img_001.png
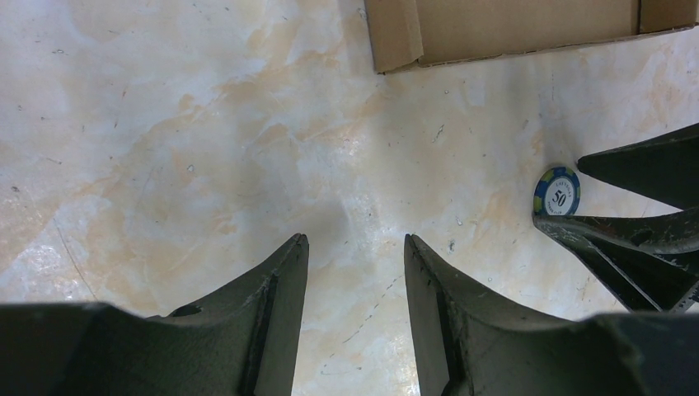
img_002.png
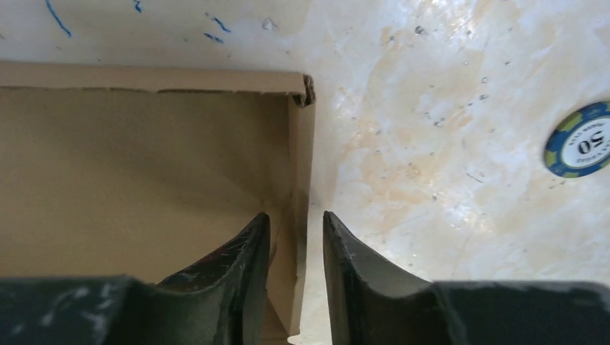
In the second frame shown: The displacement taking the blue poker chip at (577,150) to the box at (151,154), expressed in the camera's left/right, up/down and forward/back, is 200 mm to the left, 3 mm down and 18 mm back.
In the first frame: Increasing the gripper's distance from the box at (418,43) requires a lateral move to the left.
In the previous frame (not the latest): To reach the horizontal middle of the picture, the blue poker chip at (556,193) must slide left.
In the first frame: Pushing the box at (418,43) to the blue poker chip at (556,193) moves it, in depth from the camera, farther
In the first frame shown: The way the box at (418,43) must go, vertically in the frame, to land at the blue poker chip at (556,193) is down.
